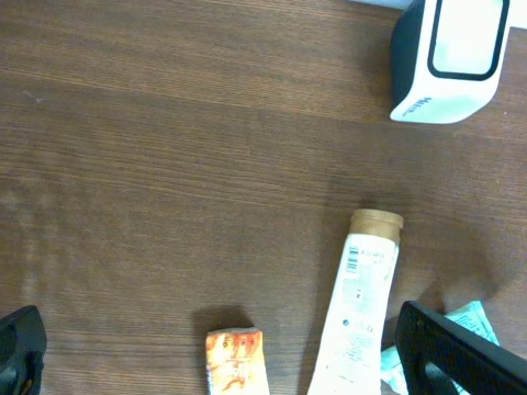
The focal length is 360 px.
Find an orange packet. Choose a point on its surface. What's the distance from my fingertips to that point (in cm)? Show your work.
Where the fingertips would meet: pixel (219, 324), depth ≈ 9.5 cm
Orange packet: pixel (237, 377), depth ≈ 32.6 cm
Ahead = object depth − fingertip depth = 32.6 − 9.5 = 23.1 cm
Right of the fingertips ≈ 1.4 cm
Down from the fingertips ≈ 13.2 cm
Straight-line distance = √(ahead² + right² + down²) = √(23.1² + 1.4² + 13.2²) = 26.6 cm
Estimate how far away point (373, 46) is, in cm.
41.7
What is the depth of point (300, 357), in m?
0.360
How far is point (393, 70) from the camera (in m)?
0.399
